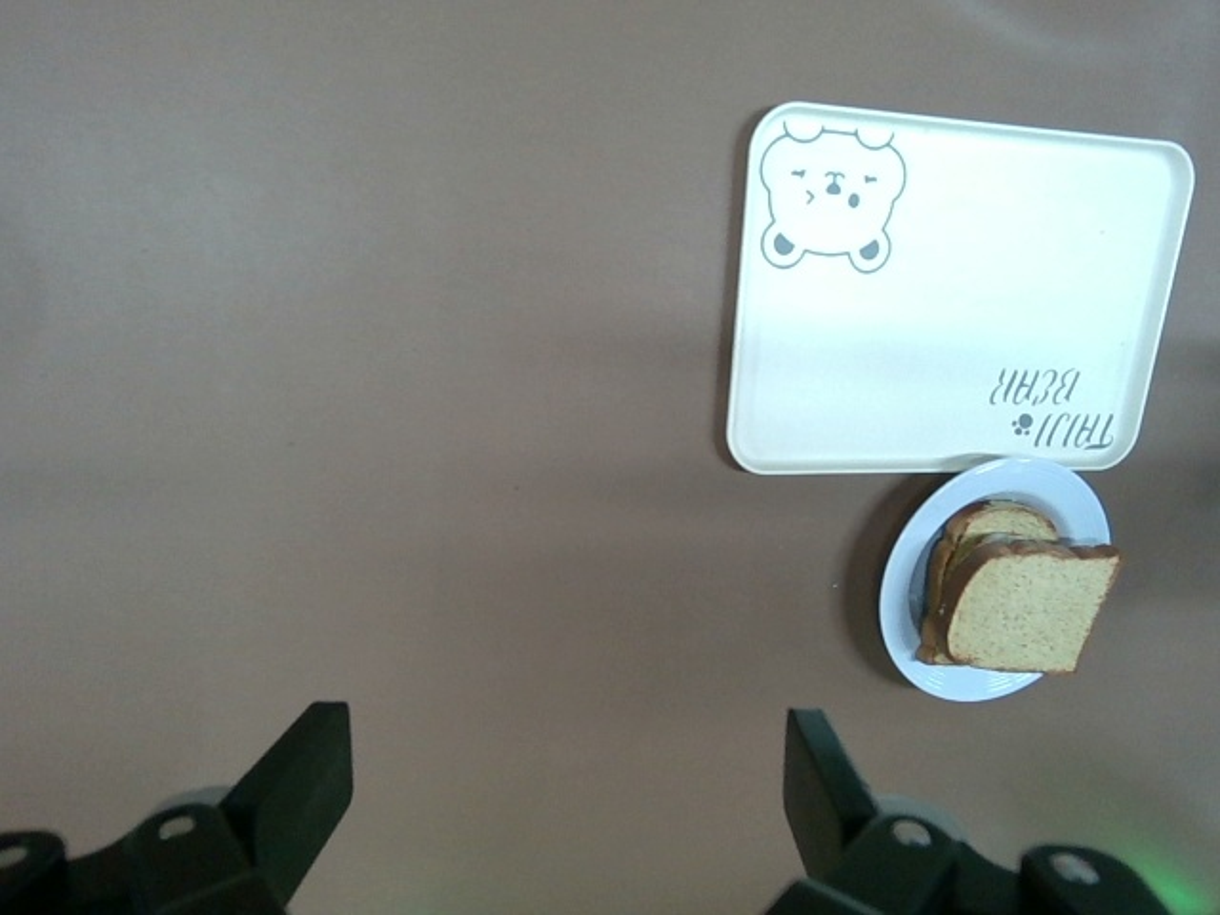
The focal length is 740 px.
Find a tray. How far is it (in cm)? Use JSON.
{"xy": [955, 284], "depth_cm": 57.7}
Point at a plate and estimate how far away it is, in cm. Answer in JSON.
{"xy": [1049, 487], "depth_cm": 60.5}
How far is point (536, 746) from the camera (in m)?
0.60
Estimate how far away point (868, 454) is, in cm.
59.6
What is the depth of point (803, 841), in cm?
13.5
